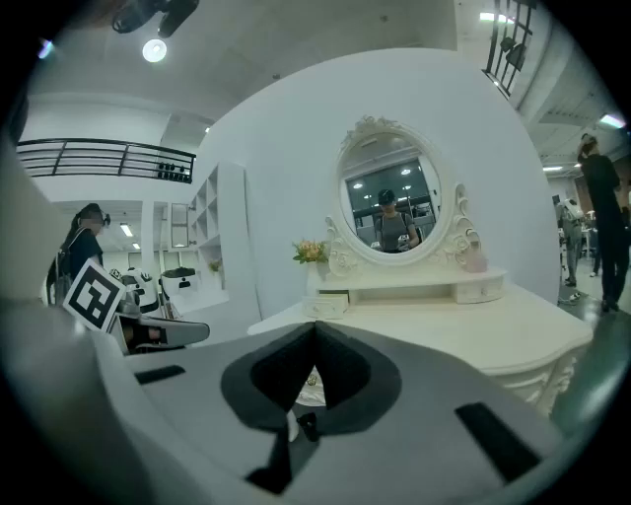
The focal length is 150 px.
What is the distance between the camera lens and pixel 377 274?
0.618 metres

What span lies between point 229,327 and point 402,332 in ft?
3.762

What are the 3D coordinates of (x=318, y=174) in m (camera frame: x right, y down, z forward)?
(0.021, -0.426, 0.781)

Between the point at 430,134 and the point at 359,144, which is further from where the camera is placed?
the point at 359,144

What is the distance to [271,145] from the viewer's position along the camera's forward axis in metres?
0.999

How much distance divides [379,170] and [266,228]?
2.701 ft

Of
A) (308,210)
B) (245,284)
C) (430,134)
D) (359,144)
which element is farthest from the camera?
(245,284)

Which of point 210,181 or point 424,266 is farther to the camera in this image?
point 210,181

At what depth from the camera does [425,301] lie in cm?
46.1

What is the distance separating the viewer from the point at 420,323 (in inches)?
13.39

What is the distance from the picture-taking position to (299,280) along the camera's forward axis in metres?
0.915

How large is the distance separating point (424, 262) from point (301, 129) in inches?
41.43

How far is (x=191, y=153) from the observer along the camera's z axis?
2.639m

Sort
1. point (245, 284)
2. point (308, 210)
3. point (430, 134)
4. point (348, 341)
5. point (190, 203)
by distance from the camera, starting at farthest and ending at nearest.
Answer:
1. point (190, 203)
2. point (245, 284)
3. point (308, 210)
4. point (430, 134)
5. point (348, 341)

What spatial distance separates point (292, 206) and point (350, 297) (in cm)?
63.8

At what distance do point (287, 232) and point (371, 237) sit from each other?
1.733 feet

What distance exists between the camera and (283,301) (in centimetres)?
101.5

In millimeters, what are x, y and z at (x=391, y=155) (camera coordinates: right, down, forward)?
(348, -429, 563)

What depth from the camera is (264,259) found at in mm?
1097

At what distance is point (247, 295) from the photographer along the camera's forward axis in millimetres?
1117

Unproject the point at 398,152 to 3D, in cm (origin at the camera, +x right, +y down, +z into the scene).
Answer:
(37.4, -43.7, 54.4)

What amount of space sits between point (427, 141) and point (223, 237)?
133.4 centimetres

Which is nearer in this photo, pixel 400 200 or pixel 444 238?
pixel 444 238
